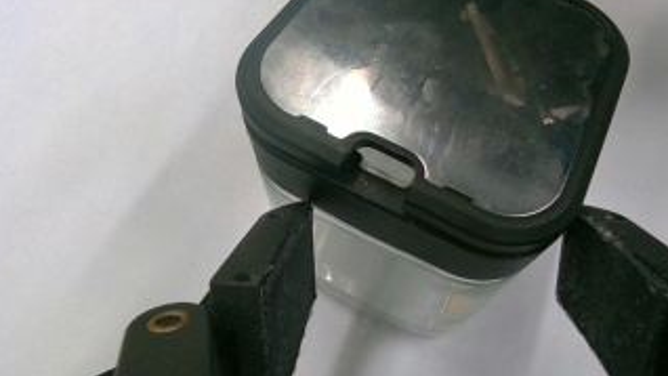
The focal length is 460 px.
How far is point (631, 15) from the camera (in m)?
0.237
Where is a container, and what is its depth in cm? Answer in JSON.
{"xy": [427, 87], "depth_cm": 10.2}
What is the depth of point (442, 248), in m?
0.100
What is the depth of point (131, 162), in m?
0.178
